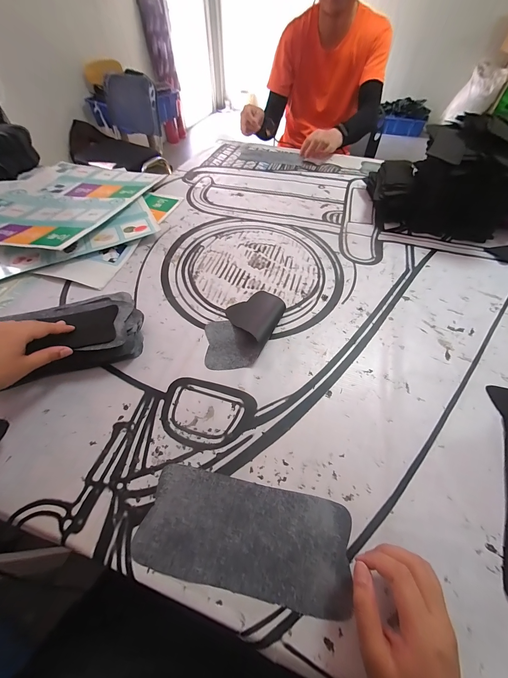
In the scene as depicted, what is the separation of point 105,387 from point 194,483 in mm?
201

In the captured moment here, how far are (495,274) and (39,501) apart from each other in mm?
874

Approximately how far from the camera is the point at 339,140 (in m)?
0.890

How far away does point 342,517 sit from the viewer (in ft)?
0.967

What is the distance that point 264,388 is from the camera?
15.10 inches

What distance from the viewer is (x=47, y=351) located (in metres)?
0.339

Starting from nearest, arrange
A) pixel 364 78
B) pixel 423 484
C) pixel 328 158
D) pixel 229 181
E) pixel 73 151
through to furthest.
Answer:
pixel 423 484
pixel 229 181
pixel 328 158
pixel 364 78
pixel 73 151

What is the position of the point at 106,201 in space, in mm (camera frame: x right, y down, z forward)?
(-386, -358, 664)

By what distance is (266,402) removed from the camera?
1.220 ft

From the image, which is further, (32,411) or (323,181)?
(323,181)

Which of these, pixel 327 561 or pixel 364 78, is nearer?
pixel 327 561

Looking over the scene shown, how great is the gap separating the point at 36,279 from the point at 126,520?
50.1cm

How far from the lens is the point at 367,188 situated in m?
0.755

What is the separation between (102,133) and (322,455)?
2.884 metres

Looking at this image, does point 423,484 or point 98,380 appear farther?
point 98,380

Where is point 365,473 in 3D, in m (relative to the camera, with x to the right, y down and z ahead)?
(0.141, 0.170, 0.322)

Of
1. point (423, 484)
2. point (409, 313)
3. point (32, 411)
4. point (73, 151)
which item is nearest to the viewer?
point (423, 484)

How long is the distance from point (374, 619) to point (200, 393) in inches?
11.34

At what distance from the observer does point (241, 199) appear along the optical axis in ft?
2.377

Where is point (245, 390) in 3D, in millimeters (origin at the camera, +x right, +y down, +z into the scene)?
(-13, 77, 384)

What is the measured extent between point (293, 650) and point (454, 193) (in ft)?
2.648

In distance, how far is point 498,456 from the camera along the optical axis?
0.337m

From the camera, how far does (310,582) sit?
261 mm
